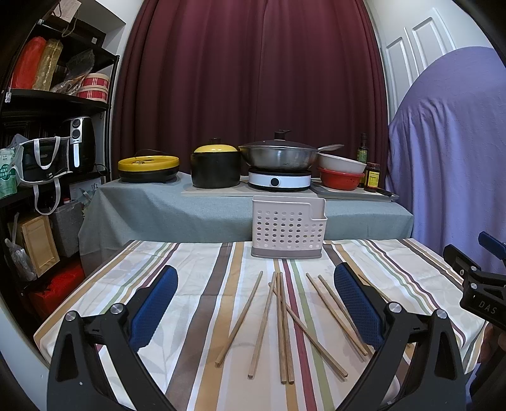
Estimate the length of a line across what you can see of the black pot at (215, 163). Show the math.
Actual span ≈ 20.2 cm
Edge pixels: (190, 163), (240, 163)
Apparent span = 240 - 190 = 50 px
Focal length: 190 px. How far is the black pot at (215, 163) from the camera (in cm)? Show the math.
Distance = focal length × actual span / apparent span = 190 × 20.2 / 50 = 76.8 cm
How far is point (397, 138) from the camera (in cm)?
80.6
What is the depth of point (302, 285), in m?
0.371
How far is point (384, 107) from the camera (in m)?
0.820
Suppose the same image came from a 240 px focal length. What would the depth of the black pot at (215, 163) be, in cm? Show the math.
Distance = focal length × actual span / apparent span = 240 × 20.2 / 50 = 97.0 cm
